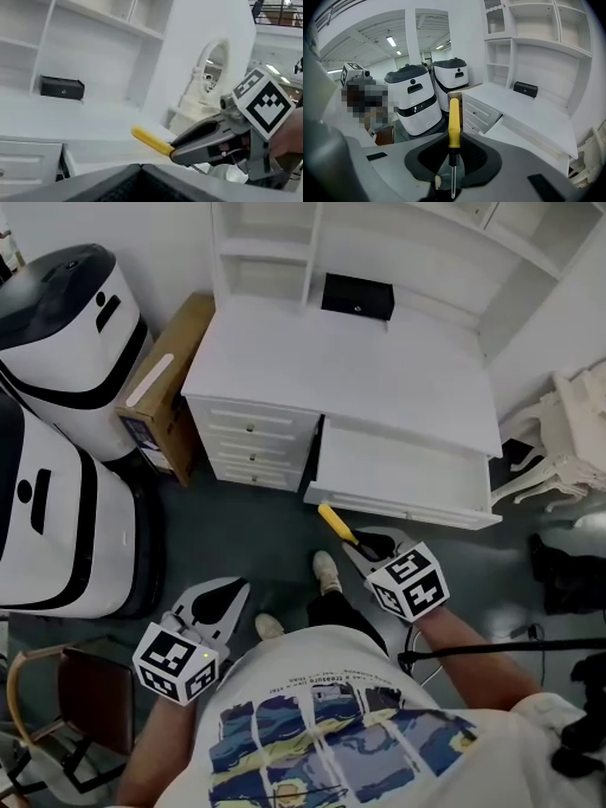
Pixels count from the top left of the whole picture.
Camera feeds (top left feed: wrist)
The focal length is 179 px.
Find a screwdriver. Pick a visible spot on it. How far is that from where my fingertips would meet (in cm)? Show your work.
Where the fingertips would meet: at (154, 159), depth ≈ 11.0 cm
Screwdriver: at (152, 136), depth ≈ 26.8 cm
Ahead = object depth − fingertip depth = 26.8 − 11.0 = 15.8 cm
Right of the fingertips ≈ 0.7 cm
Down from the fingertips ≈ 3.9 cm
Straight-line distance = √(ahead² + right² + down²) = √(15.8² + 0.7² + 3.9²) = 16.3 cm
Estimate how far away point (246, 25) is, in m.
2.06
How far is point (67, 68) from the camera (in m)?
1.02
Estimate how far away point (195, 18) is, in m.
1.48
